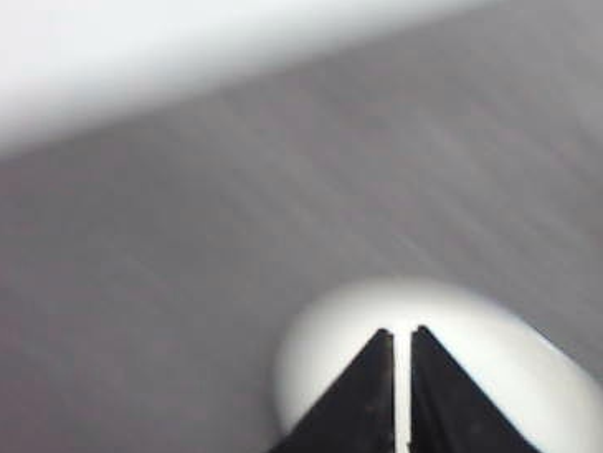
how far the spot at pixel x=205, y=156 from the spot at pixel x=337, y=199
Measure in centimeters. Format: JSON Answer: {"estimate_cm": 14.2}
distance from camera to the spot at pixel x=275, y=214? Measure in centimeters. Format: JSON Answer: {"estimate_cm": 68.5}
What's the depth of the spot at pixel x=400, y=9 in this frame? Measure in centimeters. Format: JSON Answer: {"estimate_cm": 93.5}
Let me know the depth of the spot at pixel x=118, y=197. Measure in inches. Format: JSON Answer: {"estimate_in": 27.7}
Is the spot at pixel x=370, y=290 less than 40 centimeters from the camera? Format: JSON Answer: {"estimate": false}
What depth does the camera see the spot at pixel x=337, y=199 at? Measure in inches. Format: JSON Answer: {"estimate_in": 27.6}
